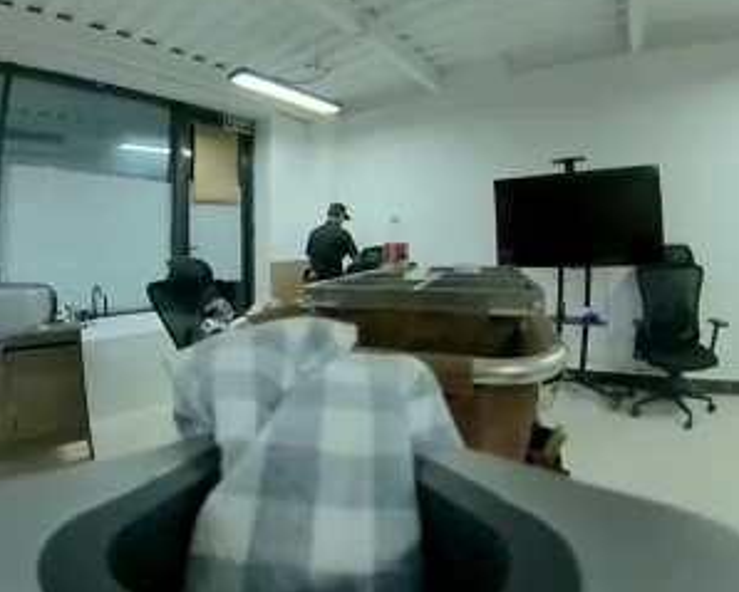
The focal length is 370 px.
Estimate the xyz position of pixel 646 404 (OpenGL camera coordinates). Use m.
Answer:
(2.004, -0.828, -2.457)

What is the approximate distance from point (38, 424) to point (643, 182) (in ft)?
13.34

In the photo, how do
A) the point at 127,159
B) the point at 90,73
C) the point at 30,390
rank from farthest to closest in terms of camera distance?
the point at 127,159 → the point at 90,73 → the point at 30,390

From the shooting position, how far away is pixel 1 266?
2.11 m

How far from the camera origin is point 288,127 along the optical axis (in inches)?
151.00

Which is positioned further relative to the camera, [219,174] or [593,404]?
[219,174]

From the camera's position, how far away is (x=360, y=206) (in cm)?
409.7

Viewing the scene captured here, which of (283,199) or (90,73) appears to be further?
(283,199)

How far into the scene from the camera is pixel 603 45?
2583 mm

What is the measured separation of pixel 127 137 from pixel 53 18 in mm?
1262

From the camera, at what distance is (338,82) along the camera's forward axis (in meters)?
3.50

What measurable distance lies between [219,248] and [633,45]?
4381 mm

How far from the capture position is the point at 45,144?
7.396 feet

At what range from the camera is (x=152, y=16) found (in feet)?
6.70

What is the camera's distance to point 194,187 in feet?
11.31

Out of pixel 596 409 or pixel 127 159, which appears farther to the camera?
pixel 127 159

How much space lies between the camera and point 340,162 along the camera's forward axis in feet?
13.63

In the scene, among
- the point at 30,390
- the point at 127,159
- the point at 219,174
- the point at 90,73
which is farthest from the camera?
the point at 219,174

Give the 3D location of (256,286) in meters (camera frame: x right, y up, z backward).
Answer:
(-1.281, 0.097, -4.141)

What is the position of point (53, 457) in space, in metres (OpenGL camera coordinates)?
(-1.688, -0.961, -1.589)

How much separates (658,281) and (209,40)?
13.218 ft

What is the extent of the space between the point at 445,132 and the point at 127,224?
3.20 meters

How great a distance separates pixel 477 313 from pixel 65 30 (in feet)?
11.19
